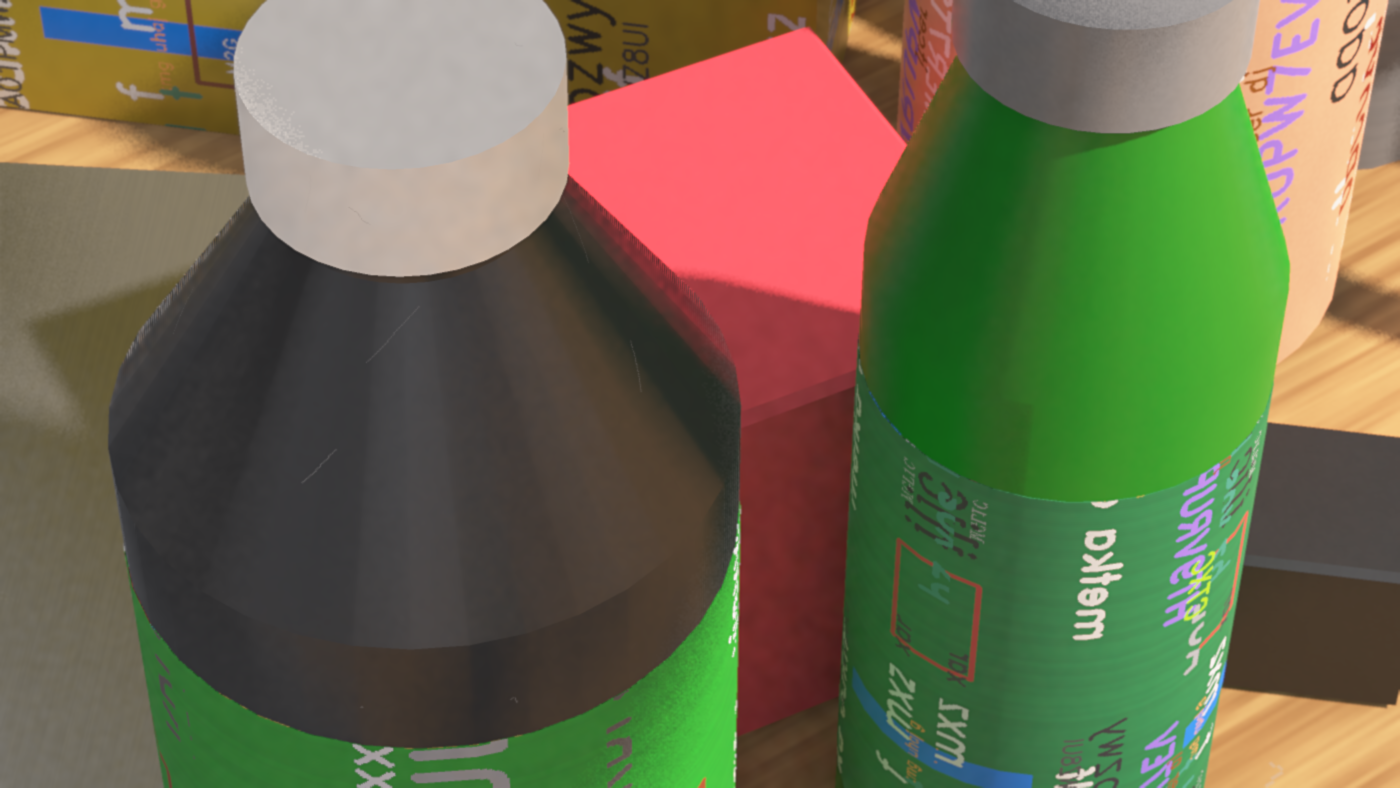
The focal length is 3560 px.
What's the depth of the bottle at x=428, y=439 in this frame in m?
~0.328m
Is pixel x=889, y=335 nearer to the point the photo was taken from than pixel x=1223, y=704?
Yep
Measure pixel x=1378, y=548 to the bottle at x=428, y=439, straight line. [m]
~0.163m
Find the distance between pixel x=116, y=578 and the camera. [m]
~0.460m
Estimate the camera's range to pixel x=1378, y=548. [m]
~0.447m
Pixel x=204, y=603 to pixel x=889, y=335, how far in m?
~0.079m
